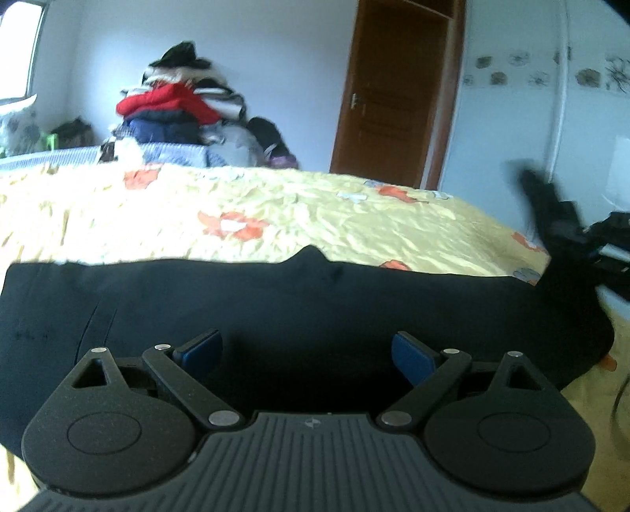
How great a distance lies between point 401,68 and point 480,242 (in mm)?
2487

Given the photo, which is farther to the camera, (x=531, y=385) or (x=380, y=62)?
(x=380, y=62)

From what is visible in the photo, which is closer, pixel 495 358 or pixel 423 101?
pixel 495 358

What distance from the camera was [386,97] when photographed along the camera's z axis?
7.429ft

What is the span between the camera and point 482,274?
1.032ft

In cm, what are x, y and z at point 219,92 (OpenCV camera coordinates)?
(-65.1, -120.0, 170.0)

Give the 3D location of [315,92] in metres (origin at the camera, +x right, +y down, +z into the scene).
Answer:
(0.007, -1.470, 2.179)

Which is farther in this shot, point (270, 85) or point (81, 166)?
point (270, 85)

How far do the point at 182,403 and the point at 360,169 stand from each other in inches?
104.91

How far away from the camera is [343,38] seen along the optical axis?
6.496 ft

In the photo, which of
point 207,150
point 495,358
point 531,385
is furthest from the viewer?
point 207,150

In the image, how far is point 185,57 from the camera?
1.524 m

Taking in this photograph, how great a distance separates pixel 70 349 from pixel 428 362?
181 millimetres

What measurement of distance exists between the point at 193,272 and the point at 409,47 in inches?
111.98

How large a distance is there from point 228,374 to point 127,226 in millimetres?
257

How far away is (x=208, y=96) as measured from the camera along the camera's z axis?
5.472 feet

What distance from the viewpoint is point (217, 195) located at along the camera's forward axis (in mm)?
436

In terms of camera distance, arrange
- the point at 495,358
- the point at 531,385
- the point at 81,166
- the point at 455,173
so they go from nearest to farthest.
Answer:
the point at 531,385, the point at 495,358, the point at 81,166, the point at 455,173

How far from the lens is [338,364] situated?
0.156 metres

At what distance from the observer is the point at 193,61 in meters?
1.601

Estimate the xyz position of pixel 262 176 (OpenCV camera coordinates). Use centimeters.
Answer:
(-10.8, -19.0, 58.9)

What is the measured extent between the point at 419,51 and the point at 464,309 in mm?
2811

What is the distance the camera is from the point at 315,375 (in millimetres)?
149
